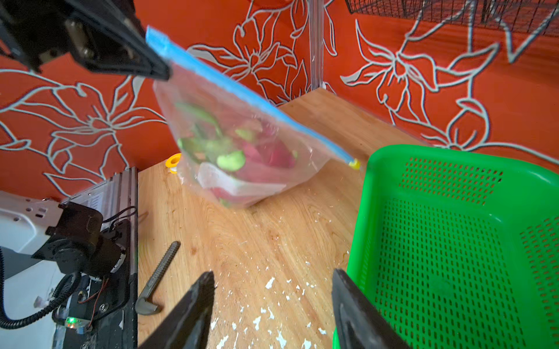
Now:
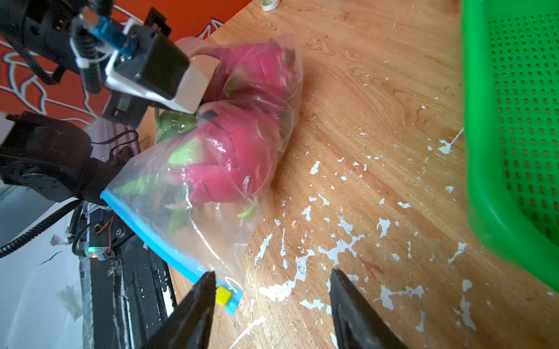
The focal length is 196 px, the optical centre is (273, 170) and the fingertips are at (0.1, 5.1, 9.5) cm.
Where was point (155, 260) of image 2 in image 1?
[127, 340]
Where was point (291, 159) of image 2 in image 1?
[254, 270]
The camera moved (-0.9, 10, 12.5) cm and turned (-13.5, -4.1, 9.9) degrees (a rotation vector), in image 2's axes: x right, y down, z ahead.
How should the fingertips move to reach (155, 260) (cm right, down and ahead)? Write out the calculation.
Match in image 1: (127, 340)
Lens distortion: small, but non-square pixels can throw off triangulation
Estimated depth ≈ 27.4 cm
Right of the camera ≈ -16.5 cm
Down from the camera ≈ 11.8 cm
From the fingertips = (right, down, depth) − fingertips = (-16.5, 11.8, 27.4) − (0.1, 5.1, 9.5) = (-16.6, 6.7, 17.9) cm
Between the fingers? no
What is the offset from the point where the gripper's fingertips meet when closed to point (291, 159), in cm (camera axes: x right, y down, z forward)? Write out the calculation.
Match in image 1: (254, 270)
Lens distortion: small, but non-square pixels can throw off triangulation
Estimated depth ≈ 27.3 cm
Right of the camera ≈ 2.4 cm
Down from the camera ≈ -1.4 cm
From the fingertips = (right, down, depth) − fingertips = (2.4, -1.4, 27.3) − (0.1, 5.1, 9.5) = (2.3, -6.5, 17.8) cm
Between the fingers? no
